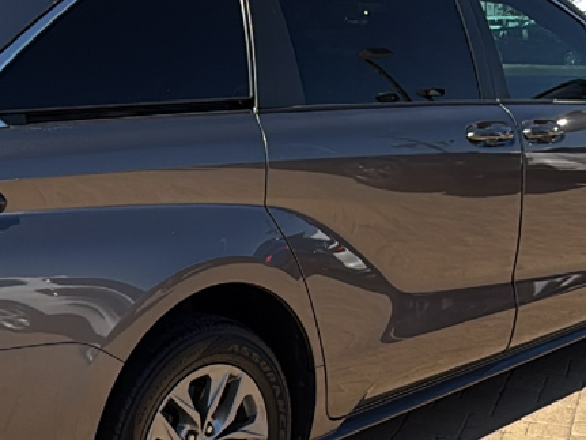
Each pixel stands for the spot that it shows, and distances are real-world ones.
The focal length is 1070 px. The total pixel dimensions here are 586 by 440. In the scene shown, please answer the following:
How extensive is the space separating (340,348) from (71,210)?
3.97 feet

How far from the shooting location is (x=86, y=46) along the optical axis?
286cm

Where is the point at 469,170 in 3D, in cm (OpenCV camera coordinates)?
(62, -17, 402)

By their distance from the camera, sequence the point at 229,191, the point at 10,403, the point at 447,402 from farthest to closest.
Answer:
the point at 447,402 → the point at 229,191 → the point at 10,403

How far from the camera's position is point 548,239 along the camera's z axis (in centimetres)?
451

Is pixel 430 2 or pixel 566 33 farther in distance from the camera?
pixel 566 33

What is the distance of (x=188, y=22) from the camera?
3.15m

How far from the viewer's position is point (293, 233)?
3287 mm

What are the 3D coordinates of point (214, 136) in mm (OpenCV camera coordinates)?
(-229, -238, 3082)

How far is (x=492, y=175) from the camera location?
13.6 ft

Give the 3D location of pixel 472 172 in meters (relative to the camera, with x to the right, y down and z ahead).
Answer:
(0.63, -0.17, 4.04)

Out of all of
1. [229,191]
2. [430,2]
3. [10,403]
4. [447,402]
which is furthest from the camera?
[447,402]

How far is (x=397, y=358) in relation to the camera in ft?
12.5

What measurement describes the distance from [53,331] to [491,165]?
2.08 metres

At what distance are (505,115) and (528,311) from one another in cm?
80

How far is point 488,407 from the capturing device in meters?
4.82

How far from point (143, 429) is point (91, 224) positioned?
0.60 metres

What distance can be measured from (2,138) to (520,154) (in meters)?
2.32

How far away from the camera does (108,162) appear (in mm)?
2770

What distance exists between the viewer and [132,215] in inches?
110

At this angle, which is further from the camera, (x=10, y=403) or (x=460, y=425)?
(x=460, y=425)

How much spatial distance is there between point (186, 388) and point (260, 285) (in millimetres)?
375

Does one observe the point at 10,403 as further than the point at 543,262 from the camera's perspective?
No
